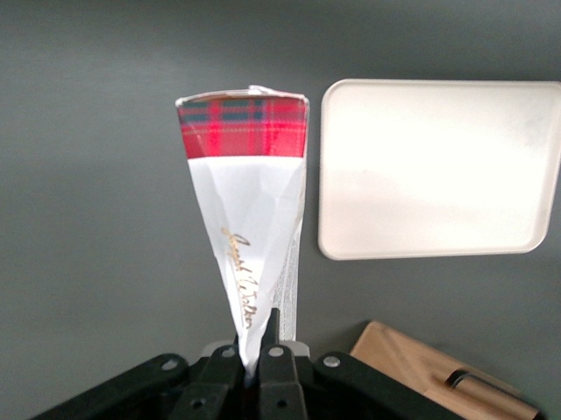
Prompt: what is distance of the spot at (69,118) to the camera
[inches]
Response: ~18.1 inches

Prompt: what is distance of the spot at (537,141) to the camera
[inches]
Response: ~20.9 inches

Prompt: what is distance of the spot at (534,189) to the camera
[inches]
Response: ~21.6 inches

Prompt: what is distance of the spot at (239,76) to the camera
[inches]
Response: ~18.5 inches

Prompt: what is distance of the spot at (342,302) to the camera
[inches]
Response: ~22.0 inches

